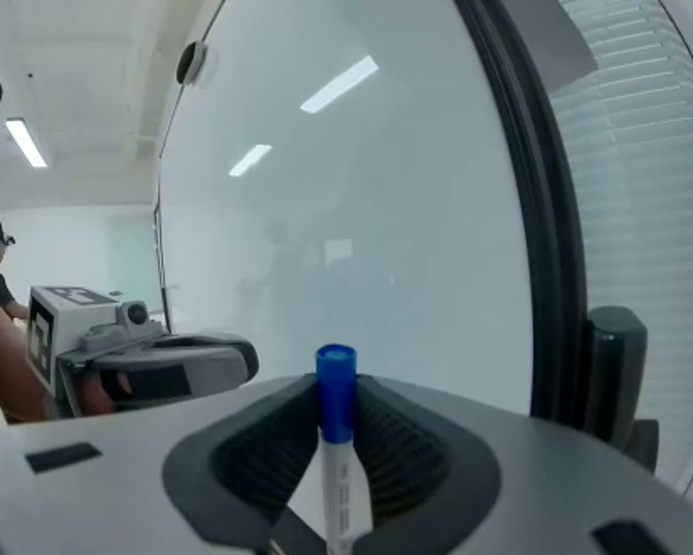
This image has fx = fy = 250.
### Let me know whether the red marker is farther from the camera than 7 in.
Not found

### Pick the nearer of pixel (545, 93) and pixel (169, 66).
Pixel (545, 93)

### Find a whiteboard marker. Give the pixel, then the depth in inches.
(338, 470), 4 in

